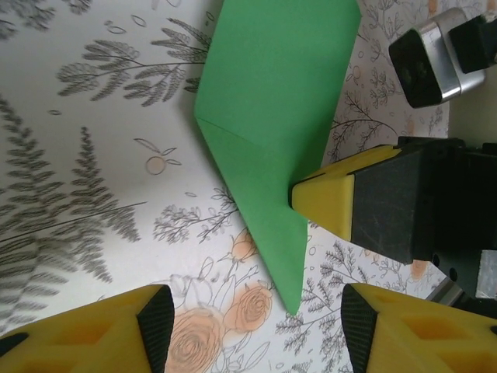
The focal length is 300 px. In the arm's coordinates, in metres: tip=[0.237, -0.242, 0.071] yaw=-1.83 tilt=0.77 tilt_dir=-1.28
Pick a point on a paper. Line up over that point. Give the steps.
Paper: at (272, 116)
Spot straight below the gripper: (174, 255)
Error right in the image ≈ 0.056 m
Error up in the image ≈ 0.066 m
Image right, in the arm's axes = (cos(yaw), sin(yaw)) = (cos(-1.83), sin(-1.83)) = (-0.256, -0.967)
Image up, in the arm's axes = (-sin(yaw), cos(yaw)) = (0.967, -0.256)
Move = error right × image right + error up × image up = 0.056 × (-0.256, -0.967) + 0.066 × (0.967, -0.256) = (0.049, -0.071) m
New position = tip + move = (0.237, -0.242) + (0.049, -0.071) = (0.286, -0.313) m
Length of the move = √(0.049² + (-0.071)²) = 0.086 m
Lined up before moving (within 0.02 m)? 0.086 ≥ 0.02, so no
